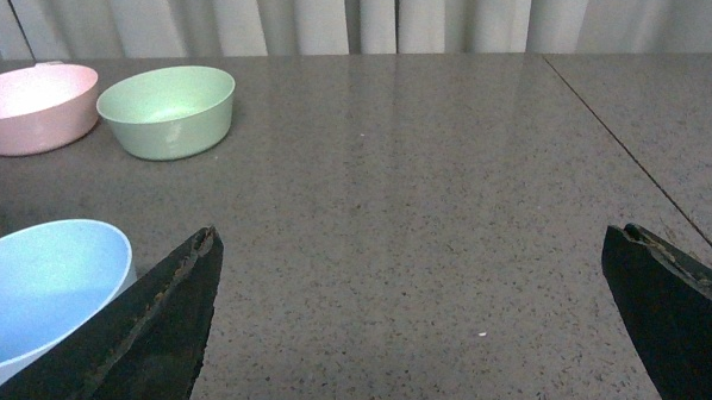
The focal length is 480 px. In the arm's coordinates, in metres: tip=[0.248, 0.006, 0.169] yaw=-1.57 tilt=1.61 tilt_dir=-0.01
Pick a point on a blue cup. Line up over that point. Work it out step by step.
Blue cup: pixel (45, 286)
Where the gripper would land: below the image
Error right in the image ≈ -0.162 m
Error up in the image ≈ 0.086 m
Image right, in the arm's axes = (cos(yaw), sin(yaw)) = (cos(-1.57), sin(-1.57)) = (0.001, -1.000)
Image up, in the arm's axes = (-sin(yaw), cos(yaw)) = (1.000, 0.001)
Move = error right × image right + error up × image up = -0.162 × (0.001, -1.000) + 0.086 × (1.000, 0.001) = (0.086, 0.162) m
New position = tip + move = (0.248, 0.006) + (0.086, 0.162) = (0.334, 0.168) m
Length of the move = √(0.086² + 0.162²) = 0.183 m
Lined up before the move (within 0.02 m)? 0.183 ≥ 0.02, so no
